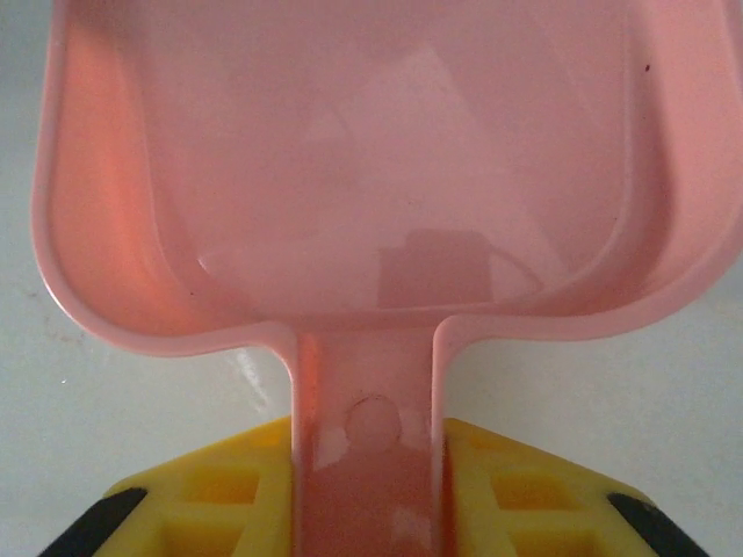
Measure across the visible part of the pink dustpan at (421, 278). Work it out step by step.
Real size: about 11.9 cm
Opposite edges: (44, 278), (715, 278)
Apparent size = 715 - 44 = 671 px
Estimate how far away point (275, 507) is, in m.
0.07
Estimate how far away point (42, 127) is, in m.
0.10
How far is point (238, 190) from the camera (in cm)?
12.0
